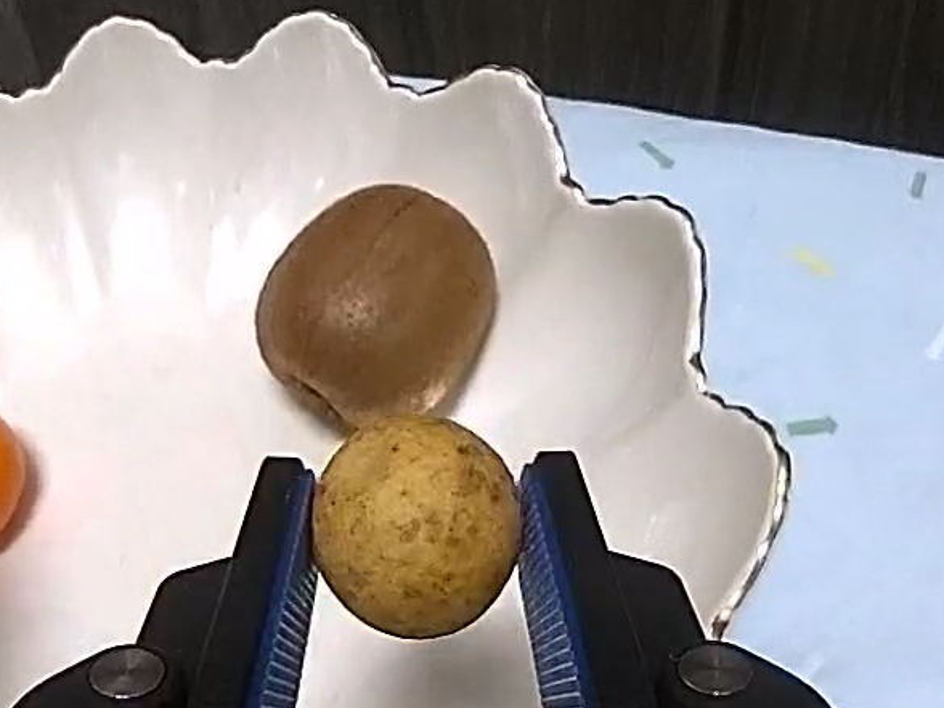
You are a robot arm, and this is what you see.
the kiwi located at (378,304) distance from viewpoint	23.0 cm
the small yellowish speckled round fruit located at (413,512)-the scalloped white bowl located at (65,252) closer to camera	the small yellowish speckled round fruit
required jaw opening for the kiwi located at (378,304)	5.3 cm
